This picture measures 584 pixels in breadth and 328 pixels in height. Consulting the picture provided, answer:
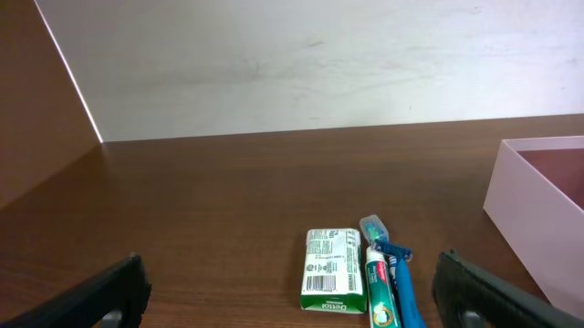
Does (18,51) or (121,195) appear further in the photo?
(18,51)

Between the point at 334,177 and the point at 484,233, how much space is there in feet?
0.68

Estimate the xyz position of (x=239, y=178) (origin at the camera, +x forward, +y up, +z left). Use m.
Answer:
(0.488, -0.022, 0.087)

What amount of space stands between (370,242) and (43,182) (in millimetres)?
600

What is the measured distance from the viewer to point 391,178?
44.0 cm

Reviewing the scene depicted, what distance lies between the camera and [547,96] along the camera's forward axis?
0.55 m

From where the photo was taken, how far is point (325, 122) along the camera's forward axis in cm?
61.7

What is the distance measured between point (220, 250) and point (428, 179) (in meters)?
0.30

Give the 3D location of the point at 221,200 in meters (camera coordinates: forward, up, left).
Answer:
(0.436, -0.053, 0.105)

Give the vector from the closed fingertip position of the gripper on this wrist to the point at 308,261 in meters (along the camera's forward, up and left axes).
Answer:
(0.185, -0.058, -0.016)

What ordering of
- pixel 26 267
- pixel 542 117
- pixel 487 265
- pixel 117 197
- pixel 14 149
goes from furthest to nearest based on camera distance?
pixel 542 117 → pixel 14 149 → pixel 117 197 → pixel 26 267 → pixel 487 265

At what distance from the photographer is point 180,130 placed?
2.163 ft

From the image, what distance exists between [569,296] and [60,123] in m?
0.80

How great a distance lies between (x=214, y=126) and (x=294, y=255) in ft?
1.33

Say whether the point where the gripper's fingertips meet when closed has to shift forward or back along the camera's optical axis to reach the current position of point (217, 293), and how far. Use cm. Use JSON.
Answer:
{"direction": "forward", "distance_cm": 20.1}

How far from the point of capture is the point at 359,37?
528mm

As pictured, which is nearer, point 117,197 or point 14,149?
point 117,197

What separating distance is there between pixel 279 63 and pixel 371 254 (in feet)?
1.33

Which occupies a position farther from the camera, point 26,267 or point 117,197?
point 117,197

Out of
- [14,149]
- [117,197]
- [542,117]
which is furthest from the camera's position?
[542,117]

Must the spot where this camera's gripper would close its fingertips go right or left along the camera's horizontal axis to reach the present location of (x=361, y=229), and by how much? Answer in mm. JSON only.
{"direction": "right", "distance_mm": 79}

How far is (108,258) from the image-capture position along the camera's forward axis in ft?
1.17

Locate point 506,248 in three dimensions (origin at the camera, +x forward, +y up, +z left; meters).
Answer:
(0.305, -0.087, -0.223)

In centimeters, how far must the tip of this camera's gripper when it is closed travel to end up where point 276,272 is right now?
23.1

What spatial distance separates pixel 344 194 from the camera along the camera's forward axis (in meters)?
0.42

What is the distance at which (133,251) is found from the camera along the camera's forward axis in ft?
1.19

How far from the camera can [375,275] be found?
269 millimetres
